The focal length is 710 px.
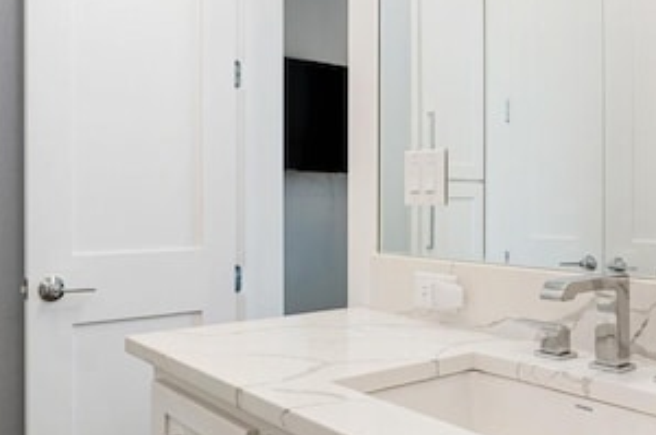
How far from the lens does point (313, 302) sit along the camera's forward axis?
13.4 ft

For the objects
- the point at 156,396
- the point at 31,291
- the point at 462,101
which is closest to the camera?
the point at 156,396

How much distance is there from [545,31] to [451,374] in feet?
2.15

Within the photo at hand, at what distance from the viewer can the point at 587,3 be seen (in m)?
1.24

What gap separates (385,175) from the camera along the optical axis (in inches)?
62.9

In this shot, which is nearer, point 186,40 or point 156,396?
point 156,396

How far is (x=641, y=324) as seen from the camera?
3.48 feet

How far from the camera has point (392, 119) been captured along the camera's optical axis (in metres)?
1.60

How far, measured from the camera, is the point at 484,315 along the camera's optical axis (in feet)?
4.34

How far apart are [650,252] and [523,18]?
1.66ft

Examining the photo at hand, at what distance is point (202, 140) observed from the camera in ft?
6.76

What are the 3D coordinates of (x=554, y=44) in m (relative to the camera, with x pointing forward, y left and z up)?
(1.30, -0.42, 0.32)

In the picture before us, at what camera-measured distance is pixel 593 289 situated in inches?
40.1

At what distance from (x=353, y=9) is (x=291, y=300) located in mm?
2495

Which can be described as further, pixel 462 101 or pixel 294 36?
pixel 294 36

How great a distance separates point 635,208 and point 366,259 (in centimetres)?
63

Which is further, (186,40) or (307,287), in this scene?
(307,287)

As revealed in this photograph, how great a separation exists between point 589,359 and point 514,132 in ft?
1.56

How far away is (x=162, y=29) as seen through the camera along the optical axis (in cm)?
199

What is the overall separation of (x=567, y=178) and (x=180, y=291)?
3.84 ft

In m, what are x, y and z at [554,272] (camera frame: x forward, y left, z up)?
(1.23, -0.39, -0.09)

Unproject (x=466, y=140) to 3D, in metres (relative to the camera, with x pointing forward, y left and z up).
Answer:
(1.45, -0.28, 0.16)

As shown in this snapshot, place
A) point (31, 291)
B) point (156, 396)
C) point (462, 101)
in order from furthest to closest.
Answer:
1. point (31, 291)
2. point (462, 101)
3. point (156, 396)
